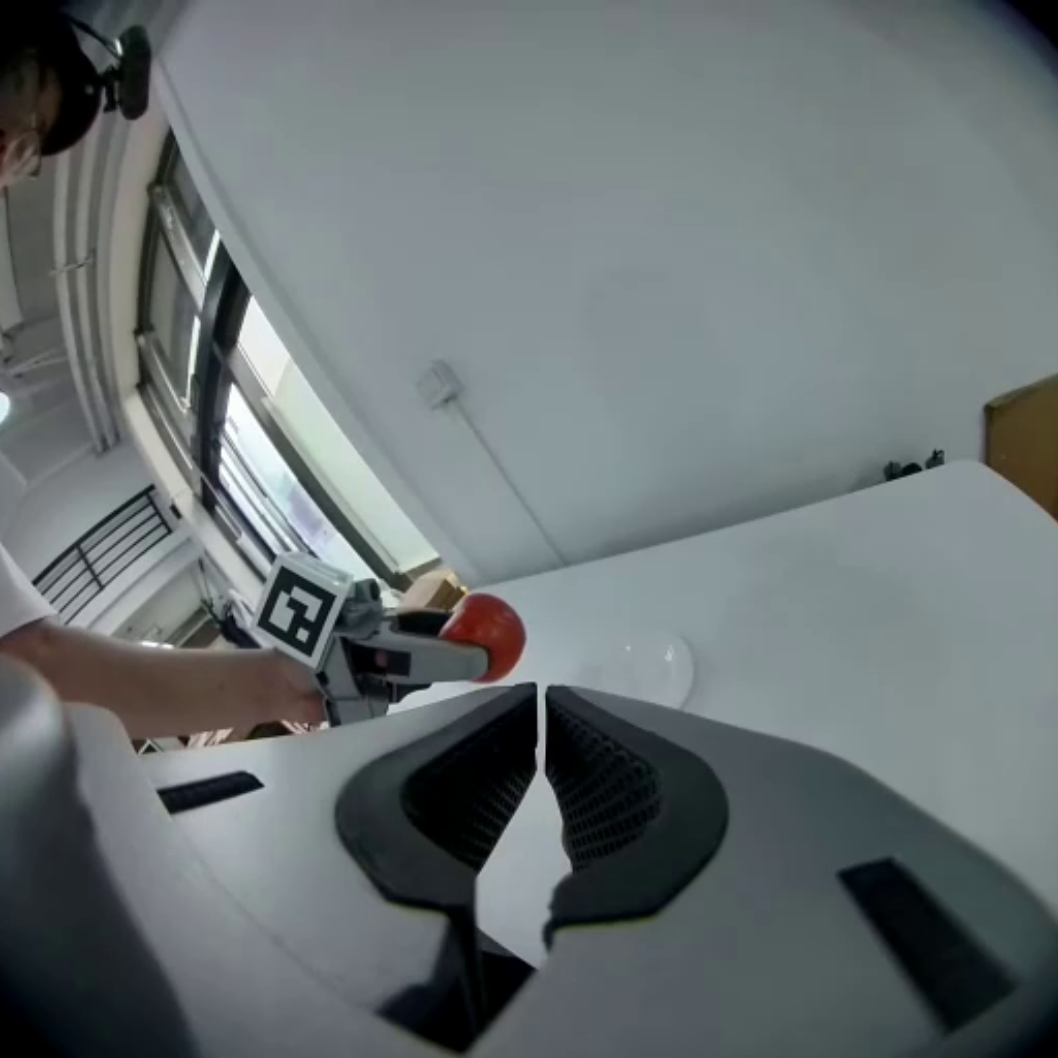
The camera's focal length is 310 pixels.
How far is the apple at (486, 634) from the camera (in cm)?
25.1
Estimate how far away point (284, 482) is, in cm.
155.4
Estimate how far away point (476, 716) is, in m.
0.078
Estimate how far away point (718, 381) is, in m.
0.465
